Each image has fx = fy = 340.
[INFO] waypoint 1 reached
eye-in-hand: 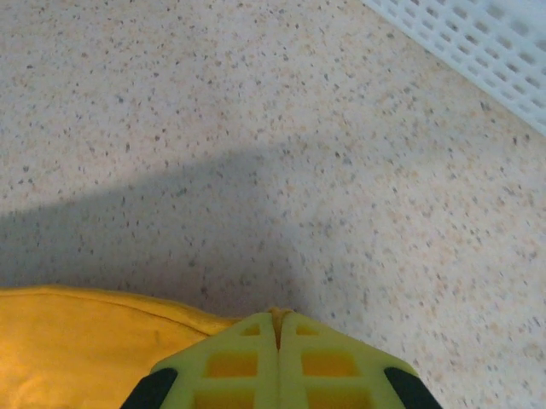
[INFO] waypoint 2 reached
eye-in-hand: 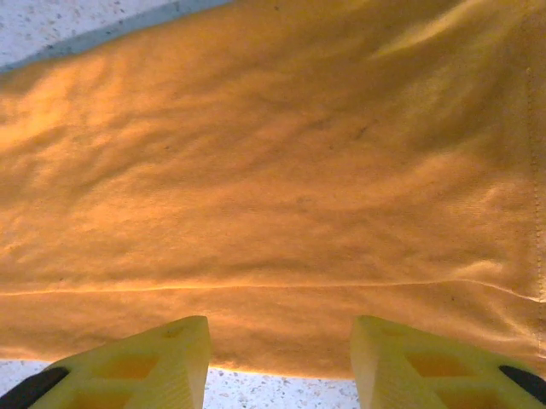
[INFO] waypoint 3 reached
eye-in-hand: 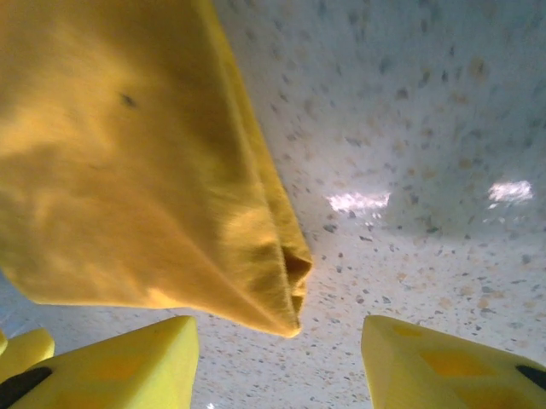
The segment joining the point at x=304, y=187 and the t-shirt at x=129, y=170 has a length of 6.0 centimetres.
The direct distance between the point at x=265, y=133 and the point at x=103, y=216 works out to 7.7 centimetres.
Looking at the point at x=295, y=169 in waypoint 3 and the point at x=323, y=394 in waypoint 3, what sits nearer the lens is the point at x=295, y=169 in waypoint 3.
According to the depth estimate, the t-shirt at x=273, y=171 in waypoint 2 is 15.9 centimetres from the camera.
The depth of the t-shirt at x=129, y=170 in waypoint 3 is 11.4 centimetres.
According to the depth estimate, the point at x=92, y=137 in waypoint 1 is 21.4 centimetres from the camera.
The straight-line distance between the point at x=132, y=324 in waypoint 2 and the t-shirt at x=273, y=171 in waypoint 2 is 14.0 centimetres.
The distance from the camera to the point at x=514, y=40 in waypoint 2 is 12.1 centimetres.
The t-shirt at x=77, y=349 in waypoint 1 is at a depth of 18.6 centimetres.
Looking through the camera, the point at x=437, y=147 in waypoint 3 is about 8.6 centimetres away.
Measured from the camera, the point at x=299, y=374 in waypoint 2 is 19.3 centimetres away.
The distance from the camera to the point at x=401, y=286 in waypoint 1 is 18.7 centimetres.
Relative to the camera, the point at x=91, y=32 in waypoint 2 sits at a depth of 15.9 centimetres.
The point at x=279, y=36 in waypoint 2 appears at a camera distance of 14.0 centimetres.
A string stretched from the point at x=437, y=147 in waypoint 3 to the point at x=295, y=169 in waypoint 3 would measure 4.1 centimetres.
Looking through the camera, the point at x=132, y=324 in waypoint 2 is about 21.3 centimetres away.
